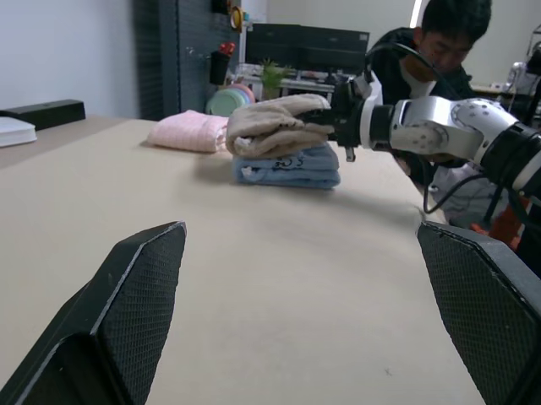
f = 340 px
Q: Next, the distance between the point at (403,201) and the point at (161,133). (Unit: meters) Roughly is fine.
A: I'd say 0.42 m.
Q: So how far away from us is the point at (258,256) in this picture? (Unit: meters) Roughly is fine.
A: It's 0.31 m away.
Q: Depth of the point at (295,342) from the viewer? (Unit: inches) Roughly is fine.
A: The camera is 9 in from the point at (295,342).
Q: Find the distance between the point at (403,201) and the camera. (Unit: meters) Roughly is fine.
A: 0.45 m, roughly.
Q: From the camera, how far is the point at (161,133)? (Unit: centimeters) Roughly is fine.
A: Close to 59 cm.
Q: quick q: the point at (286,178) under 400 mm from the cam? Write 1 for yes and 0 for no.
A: 0
